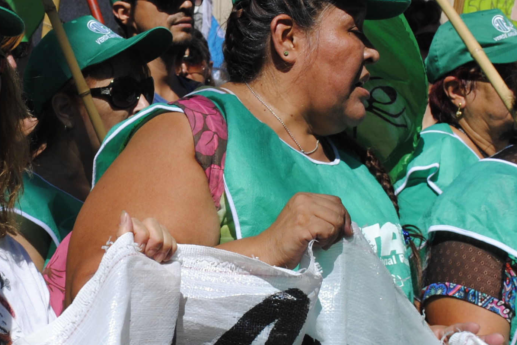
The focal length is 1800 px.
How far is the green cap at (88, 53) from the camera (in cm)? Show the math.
Opposite edges: (27, 99), (168, 29)
Real span ≈ 24.8 cm
Span in the image = √((168 − 27)² + (99 − 29)²) = 157 px
Distance from the camera = focal length × real span ÷ span in the image = 1800 × 24.8 ÷ 157 = 284.3 cm
